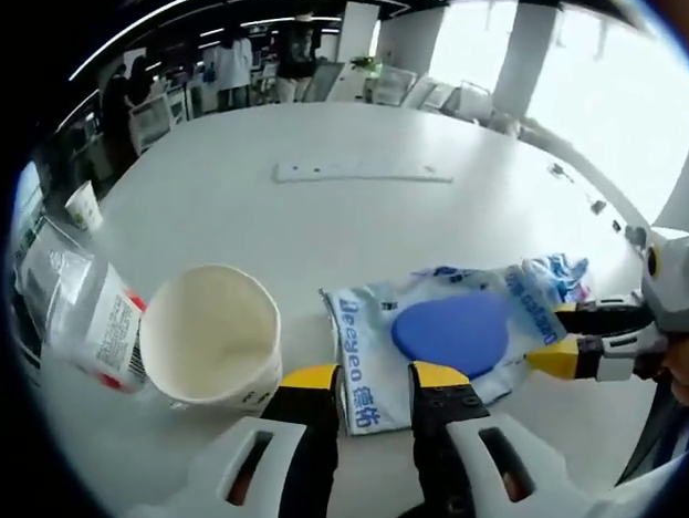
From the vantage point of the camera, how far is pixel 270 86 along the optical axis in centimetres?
230.6

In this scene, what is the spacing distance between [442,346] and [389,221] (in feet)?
0.519

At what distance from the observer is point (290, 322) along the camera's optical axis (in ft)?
0.581

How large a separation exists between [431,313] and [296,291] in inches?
4.48

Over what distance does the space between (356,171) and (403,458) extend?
35.8 cm

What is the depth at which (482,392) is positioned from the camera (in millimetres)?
129

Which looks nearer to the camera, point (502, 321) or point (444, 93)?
point (502, 321)

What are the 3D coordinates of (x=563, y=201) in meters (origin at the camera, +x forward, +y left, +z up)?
(0.435, -0.617, 0.173)

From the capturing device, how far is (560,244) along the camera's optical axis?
28.8 cm

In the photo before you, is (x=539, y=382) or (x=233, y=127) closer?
(x=539, y=382)

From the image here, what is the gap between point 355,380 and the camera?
0.137 meters

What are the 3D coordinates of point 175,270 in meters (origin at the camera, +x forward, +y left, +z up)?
(0.200, 0.179, -0.010)

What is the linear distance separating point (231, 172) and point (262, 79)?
10.007 feet

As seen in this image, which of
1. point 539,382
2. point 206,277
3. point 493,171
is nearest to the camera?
point 206,277

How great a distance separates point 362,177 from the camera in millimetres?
335

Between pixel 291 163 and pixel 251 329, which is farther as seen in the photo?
pixel 291 163

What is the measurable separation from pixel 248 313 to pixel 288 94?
2548mm

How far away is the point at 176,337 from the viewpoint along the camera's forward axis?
9.8 cm

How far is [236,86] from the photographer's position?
6.215ft

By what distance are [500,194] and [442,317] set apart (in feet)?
1.110

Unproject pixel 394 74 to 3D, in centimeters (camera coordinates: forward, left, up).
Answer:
(221.7, -54.9, 231.0)

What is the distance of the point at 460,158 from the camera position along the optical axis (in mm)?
457

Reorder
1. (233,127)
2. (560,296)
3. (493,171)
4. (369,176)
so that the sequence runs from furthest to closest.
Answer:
(233,127) → (493,171) → (369,176) → (560,296)
